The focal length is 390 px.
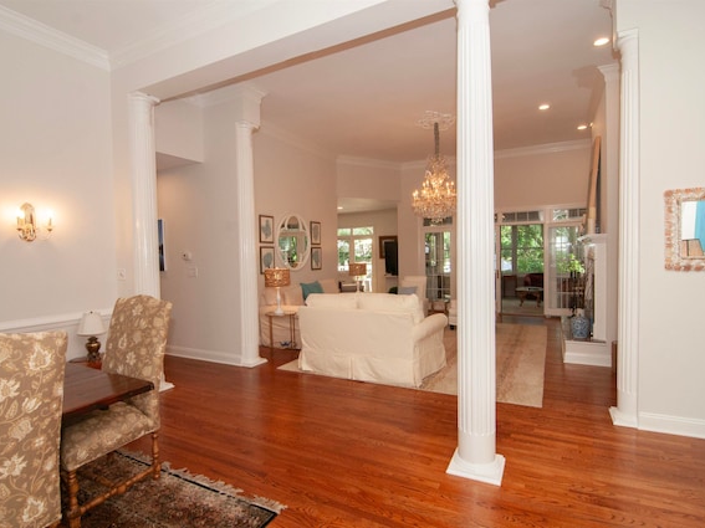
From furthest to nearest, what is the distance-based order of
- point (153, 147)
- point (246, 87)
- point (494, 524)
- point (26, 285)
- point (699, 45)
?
point (246, 87) → point (153, 147) → point (26, 285) → point (699, 45) → point (494, 524)

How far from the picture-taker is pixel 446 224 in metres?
9.29

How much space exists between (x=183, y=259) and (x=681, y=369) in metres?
5.75

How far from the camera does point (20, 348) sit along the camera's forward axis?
145 cm

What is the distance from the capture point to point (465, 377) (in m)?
2.54

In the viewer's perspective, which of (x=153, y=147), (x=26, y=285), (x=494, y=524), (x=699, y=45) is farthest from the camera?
(x=153, y=147)

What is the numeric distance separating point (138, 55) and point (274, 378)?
376 cm

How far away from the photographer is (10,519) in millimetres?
1492

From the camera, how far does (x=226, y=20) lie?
3430mm

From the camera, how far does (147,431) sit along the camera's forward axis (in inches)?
93.9

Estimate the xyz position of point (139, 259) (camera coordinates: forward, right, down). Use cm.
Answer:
(418, -226, -5)

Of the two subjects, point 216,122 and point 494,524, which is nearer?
point 494,524

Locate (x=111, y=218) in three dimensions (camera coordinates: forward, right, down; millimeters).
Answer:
(4322, -2653, -505)

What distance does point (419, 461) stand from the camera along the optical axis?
8.82ft

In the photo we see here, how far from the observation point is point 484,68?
2441 millimetres

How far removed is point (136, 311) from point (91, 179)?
232cm

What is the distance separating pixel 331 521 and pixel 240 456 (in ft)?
3.20

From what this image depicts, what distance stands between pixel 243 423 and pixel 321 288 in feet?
12.9

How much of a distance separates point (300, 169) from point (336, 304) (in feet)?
12.0

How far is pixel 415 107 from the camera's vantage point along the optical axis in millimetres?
5867

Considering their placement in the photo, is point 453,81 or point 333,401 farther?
point 453,81

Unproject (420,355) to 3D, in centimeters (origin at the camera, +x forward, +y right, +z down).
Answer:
(427, 75, 100)

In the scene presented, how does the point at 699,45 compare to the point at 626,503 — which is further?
the point at 699,45
